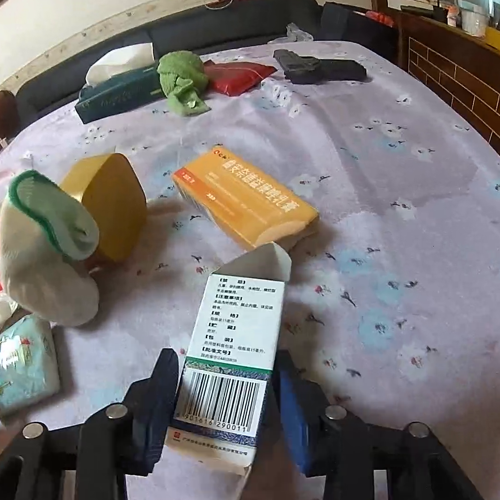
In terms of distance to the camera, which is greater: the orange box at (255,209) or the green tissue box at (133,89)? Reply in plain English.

The green tissue box is further away.

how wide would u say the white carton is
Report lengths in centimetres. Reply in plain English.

Approximately 3.4 centimetres.

